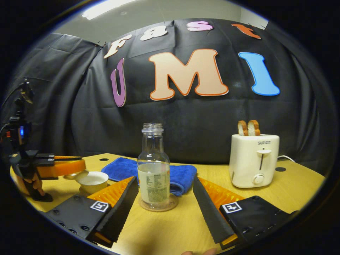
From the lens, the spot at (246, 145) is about 0.249 meters away.
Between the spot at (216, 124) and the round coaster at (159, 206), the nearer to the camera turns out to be the round coaster at (159, 206).
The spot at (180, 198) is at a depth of 0.254 meters.
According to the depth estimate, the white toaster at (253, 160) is 0.226 meters from the camera.
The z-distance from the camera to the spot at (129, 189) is 0.107 meters.
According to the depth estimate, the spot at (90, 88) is 0.717 meters from the camera.
